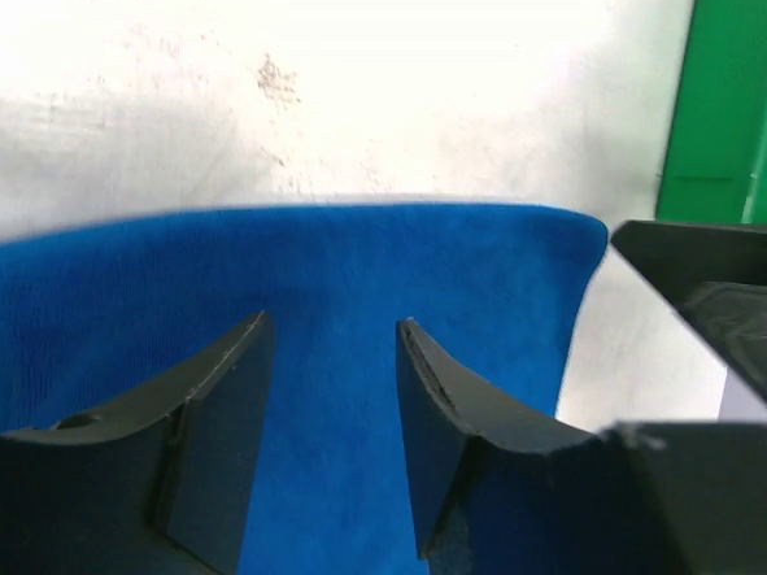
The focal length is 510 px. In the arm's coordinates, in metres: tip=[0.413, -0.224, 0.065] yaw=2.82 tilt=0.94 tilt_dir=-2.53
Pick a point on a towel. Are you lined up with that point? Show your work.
Towel: at (75, 314)
Going straight down, the gripper lands at: (252, 297)
Gap right in the image ≈ -0.059 m
Gap up in the image ≈ 0.004 m
Image right, in the arm's axes = (cos(yaw), sin(yaw)) = (cos(2.82), sin(2.82)) = (-0.949, 0.316)
Image up, in the arm's axes = (-sin(yaw), cos(yaw)) = (-0.316, -0.949)
Move = gap right × image right + gap up × image up = -0.059 × (-0.949, 0.316) + 0.004 × (-0.316, -0.949) = (0.055, -0.022) m
Goal = tip + move = (0.413, -0.224) + (0.055, -0.022) = (0.468, -0.246) m
Length of the move = √(0.055² + (-0.022)²) = 0.059 m
Lined up (within 0.02 m)? 0.059 ≥ 0.02, so no
